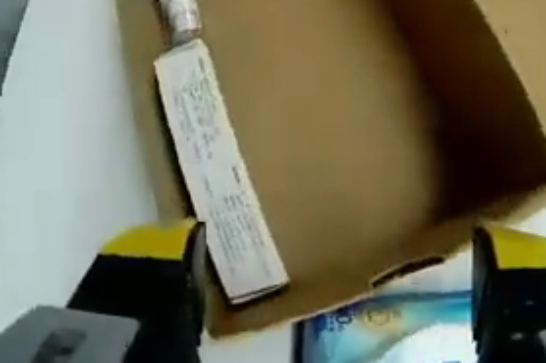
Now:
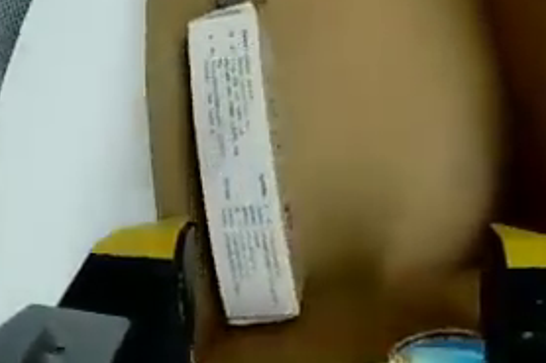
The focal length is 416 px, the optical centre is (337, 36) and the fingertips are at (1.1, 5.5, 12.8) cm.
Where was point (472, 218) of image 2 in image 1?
[420, 183]
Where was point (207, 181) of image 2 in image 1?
[191, 183]
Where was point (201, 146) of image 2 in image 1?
[181, 156]
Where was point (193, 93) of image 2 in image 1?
[167, 115]
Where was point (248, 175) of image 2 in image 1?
[222, 171]
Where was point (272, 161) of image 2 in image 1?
[239, 156]
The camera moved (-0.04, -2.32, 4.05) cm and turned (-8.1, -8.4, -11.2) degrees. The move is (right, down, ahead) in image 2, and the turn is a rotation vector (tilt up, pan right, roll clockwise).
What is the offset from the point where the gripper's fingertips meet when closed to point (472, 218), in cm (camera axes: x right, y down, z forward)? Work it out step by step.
In image 1: (420, 183)
Lens distortion: too large to triangulate
Estimated depth ~ 18.5 cm
Right of the camera ~ 6.7 cm
Down from the camera ~ 9.1 cm
Offset = (right, down, depth) - fingertips = (6.7, 9.1, 18.5) - (1.1, 5.5, 12.8) = (5.6, 3.6, 5.7) cm
If I closed now, would that point be between the fingertips? no
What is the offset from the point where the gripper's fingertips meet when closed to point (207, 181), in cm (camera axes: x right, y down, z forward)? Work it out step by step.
In image 1: (191, 183)
Lens distortion: significant, but it mostly cancels in the depth
With the camera's turn undone = (191, 183) rotated by (8.1, 8.4, 11.2) degrees = (242, 92)
Shift in y = 92 - 181 = -89 px
Pixels from centre = 92 - 36 = 56 px
Depth = (focal length * move down - pixels from centre * move ahead) / shift = (416 * (-2.32) - 56 * 4.05) / (-89) = (-965.12 - 226.8) / (-89) = -1191.92 / (-89) = 13.4 cm
Right of the camera ~ -4.5 cm
Down from the camera ~ 5.1 cm
Offset = (right, down, depth) - fingertips = (-4.5, 5.1, 13.4) - (1.1, 5.5, 12.8) = (-5.6, -0.4, 0.6) cm
If I closed now, would that point be between the fingertips? no
